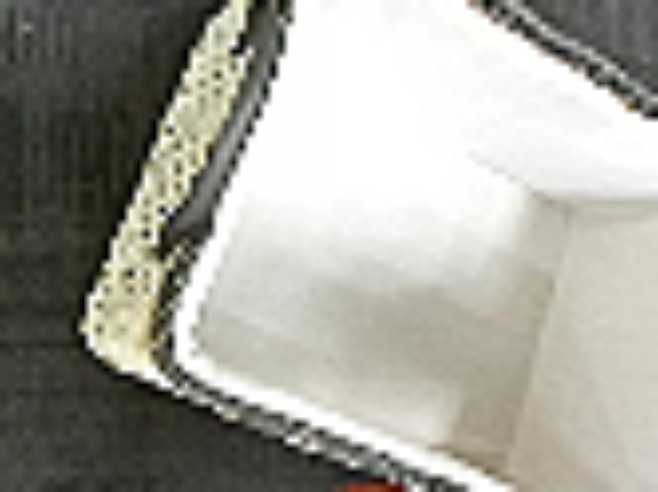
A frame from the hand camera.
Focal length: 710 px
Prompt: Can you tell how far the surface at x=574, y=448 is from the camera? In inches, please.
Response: 22.5

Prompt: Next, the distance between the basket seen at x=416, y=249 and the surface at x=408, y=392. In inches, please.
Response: 4.7

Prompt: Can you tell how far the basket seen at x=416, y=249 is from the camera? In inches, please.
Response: 24.7

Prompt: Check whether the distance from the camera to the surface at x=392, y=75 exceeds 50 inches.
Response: no

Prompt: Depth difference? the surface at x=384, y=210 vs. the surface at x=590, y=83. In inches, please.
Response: 4.5

